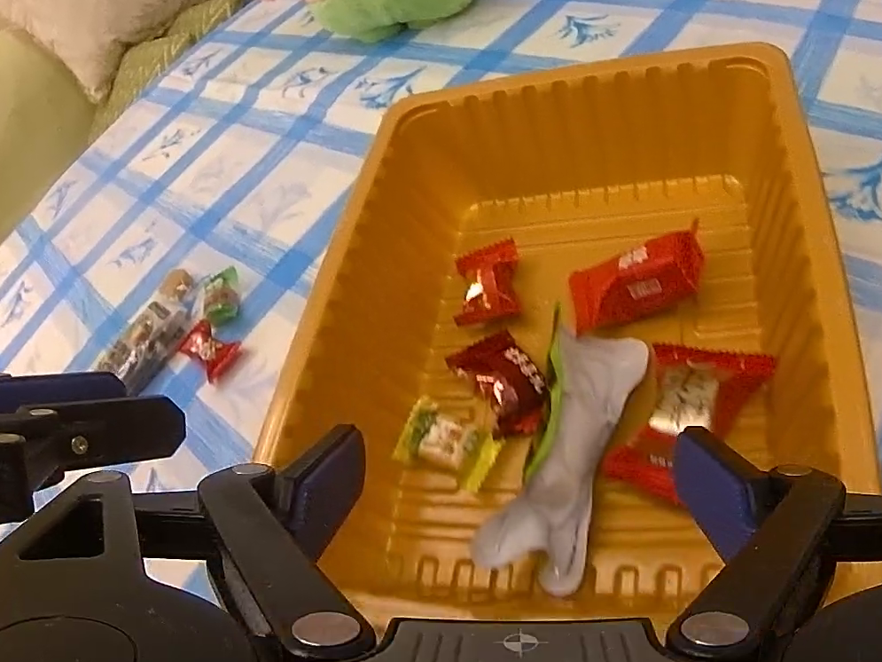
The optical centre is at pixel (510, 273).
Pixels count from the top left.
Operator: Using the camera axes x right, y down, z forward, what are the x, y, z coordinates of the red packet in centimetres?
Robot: (5.1, 0.1, 28.3)
